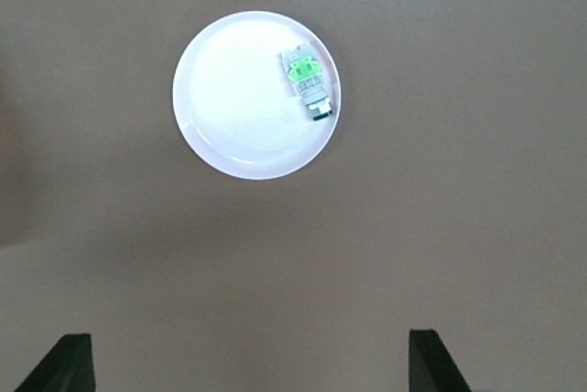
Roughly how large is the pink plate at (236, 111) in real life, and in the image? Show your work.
Physical size: about 18.5 cm
Edge pixels: (172, 96), (341, 96)
Size in the image = 341 - 172 = 169 px
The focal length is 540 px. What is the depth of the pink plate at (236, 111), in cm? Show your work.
Distance = focal length * physical size / size in the image = 540 * 18.5 / 169 = 59.1 cm
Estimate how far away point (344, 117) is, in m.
0.60
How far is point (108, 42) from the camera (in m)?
0.60
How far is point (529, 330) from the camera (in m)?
0.65
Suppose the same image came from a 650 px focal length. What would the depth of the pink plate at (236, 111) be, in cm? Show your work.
Distance = focal length * physical size / size in the image = 650 * 18.5 / 169 = 71.2 cm
